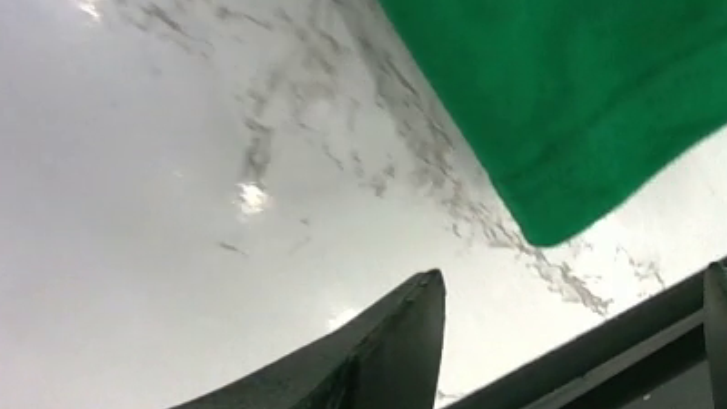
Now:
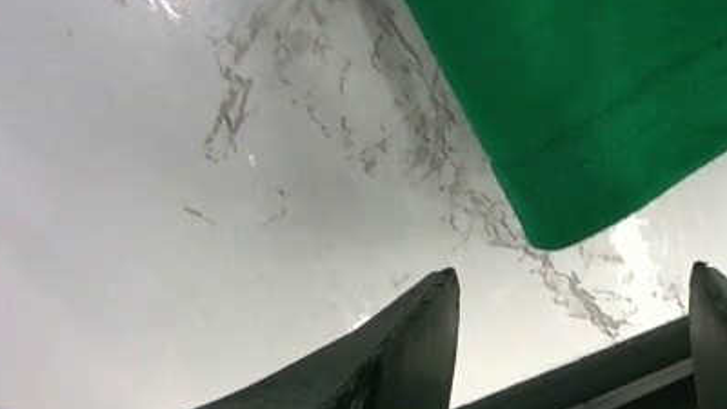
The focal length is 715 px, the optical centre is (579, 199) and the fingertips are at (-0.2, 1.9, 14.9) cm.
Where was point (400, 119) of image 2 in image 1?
[403, 146]
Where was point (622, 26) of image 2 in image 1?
[593, 51]
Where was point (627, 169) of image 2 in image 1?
[608, 171]
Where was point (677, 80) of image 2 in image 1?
[644, 92]
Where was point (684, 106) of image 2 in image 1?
[652, 113]
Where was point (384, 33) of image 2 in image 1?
[384, 74]
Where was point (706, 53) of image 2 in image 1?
[666, 67]
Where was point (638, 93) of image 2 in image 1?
[613, 106]
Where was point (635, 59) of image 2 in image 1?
[606, 77]
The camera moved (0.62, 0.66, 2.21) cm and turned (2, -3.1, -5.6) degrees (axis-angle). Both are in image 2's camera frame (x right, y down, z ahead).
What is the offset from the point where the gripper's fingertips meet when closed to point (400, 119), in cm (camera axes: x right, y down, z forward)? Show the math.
Same point in image 1: (403, 146)
Lens distortion: small
With the camera's turn undone = (403, 146) rotated by (-2, 3.1, 5.6) degrees = (449, 157)
Shift in x = 449 − 400 = 49 px
Pixels from centre = 449 − 579 = -130 px
Depth = (focal length × move right − pixels from centre × move ahead) / shift = (715 × 0.62 − (-130) × 2.21) / 49 = (443.3 − (-287.3)) / 49 = 730.6 / 49 = 14.9 cm
Right of the camera = (x − centre x) × depth / focal length = (400 − 579) × 14.9 / 715 = -3.7 cm
Down from the camera = (y − centre y) × depth / focal length = (119 − 199) × 14.9 / 715 = -1.7 cm
Offset = (right, down, depth) − fingertips = (-3.7, -1.7, 14.9) − (-0.2, 1.9, 14.9) = (-3.5, -3.6, 0.0) cm
Is that point where the fingertips would close? no
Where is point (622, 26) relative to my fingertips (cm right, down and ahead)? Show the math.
Same point in image 1: (593, 51)
Lens distortion: small
With the camera's turn undone = (593, 51) rotated by (-2, 3.1, 5.6) degrees = (645, 80)
Shift in y = 80 − 26 = 54 px
Pixels from centre = 80 − 199 = -119 px
Depth = (focal length × move down − pixels from centre × move ahead) / shift = (715 × 0.66 − (-119) × 2.21) / 54 = (471.9 − (-262.99)) / 54 = 734.89 / 54 = 13.6 cm
Right of the camera = (x − centre x) × depth / focal length = (622 − 579) × 13.6 / 715 = 0.8 cm
Down from the camera = (y − centre y) × depth / focal length = (26 − 199) × 13.6 / 715 = -3.3 cm
Offset = (right, down, depth) − fingertips = (0.8, -3.3, 13.6) − (-0.2, 1.9, 14.9) = (1.0, -5.2, -1.3) cm
Is that point where the fingertips would close? no
